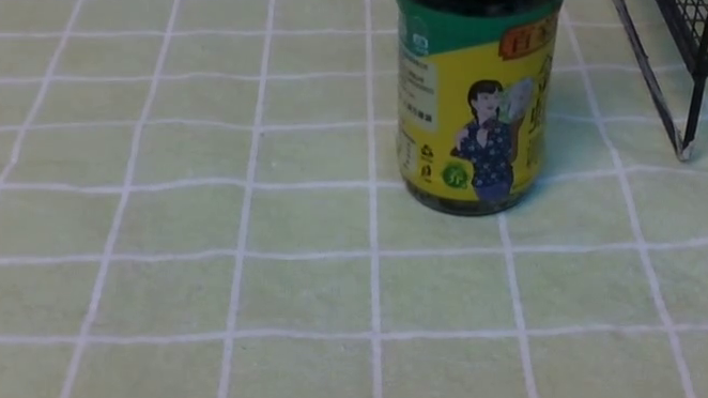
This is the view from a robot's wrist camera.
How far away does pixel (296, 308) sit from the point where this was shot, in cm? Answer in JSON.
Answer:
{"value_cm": 32.3}
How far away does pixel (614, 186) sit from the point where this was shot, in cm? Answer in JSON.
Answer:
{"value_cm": 36.7}
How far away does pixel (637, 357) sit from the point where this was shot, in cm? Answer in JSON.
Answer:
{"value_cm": 30.2}
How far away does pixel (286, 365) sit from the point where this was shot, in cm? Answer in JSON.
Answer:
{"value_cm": 30.4}
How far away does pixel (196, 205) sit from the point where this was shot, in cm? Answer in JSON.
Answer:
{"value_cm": 36.6}
